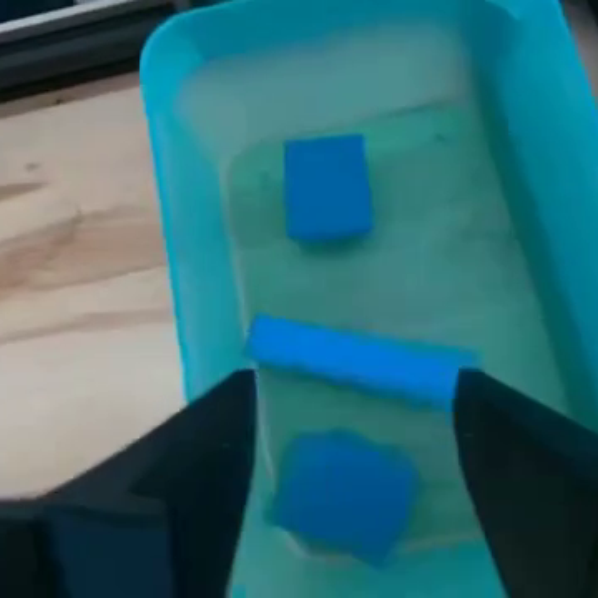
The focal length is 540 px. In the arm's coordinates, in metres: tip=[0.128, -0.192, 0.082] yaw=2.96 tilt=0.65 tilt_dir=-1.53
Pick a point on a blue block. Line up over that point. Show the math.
Blue block: pixel (326, 176)
Going straight down, the gripper lands at: (373, 420)
Gap right in the picture ~ -0.014 m
Gap up in the picture ~ 0.095 m
Picture right, in the arm's axes = (cos(yaw), sin(yaw)) = (cos(2.96), sin(2.96)) = (-0.984, 0.181)
Picture up, in the arm's axes = (-sin(yaw), cos(yaw)) = (-0.181, -0.984)
Move = gap right * picture right + gap up * picture up = -0.014 * (-0.984, 0.181) + 0.095 * (-0.181, -0.984) = (-0.003, -0.096) m
New position = tip + move = (0.128, -0.192) + (-0.003, -0.096) = (0.125, -0.288) m
Length of the move = sqrt((-0.003)**2 + (-0.096)**2) = 0.096 m
Lined up before the move (within 0.02 m)? 0.096 >= 0.02, so no
